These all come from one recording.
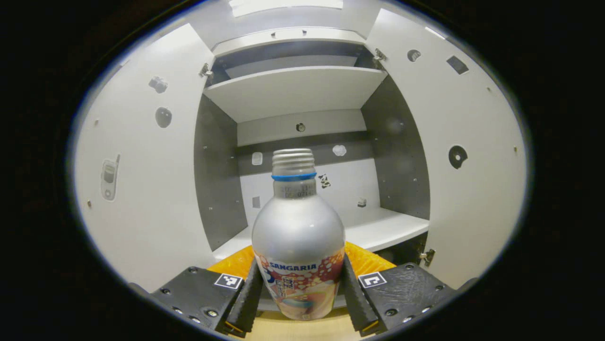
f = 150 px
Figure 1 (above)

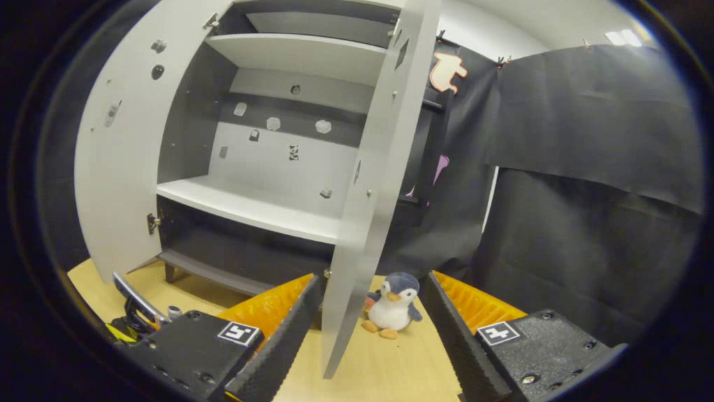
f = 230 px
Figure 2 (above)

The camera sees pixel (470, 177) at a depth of 0.939 m.
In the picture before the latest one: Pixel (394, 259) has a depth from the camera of 0.334 m.
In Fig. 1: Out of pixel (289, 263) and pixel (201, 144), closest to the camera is pixel (289, 263).
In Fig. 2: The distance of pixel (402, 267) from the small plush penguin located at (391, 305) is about 0.544 m.
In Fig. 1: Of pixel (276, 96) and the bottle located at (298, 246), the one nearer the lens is the bottle located at (298, 246).
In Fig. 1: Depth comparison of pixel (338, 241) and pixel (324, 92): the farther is pixel (324, 92).
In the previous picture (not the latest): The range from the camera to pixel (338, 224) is 0.084 m.
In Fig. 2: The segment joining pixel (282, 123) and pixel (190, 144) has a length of 0.289 m.
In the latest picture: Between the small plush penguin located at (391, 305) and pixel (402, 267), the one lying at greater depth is pixel (402, 267).
